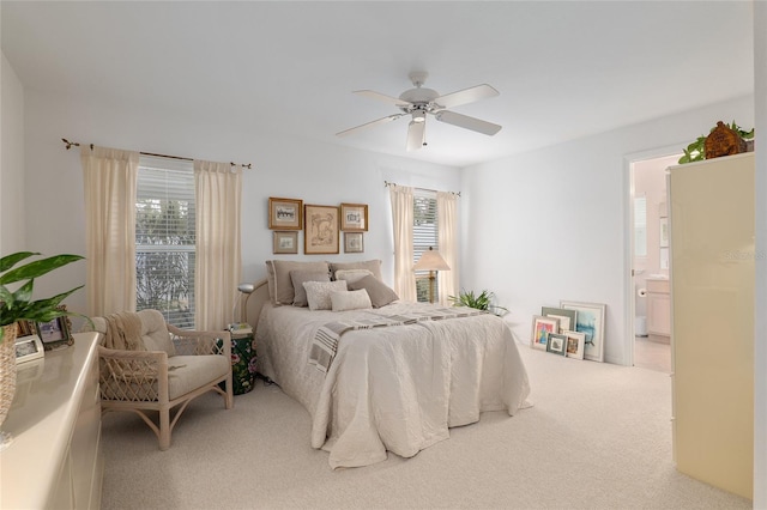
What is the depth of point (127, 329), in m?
2.834
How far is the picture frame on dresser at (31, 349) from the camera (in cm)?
150.9
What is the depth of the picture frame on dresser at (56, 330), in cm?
172.9
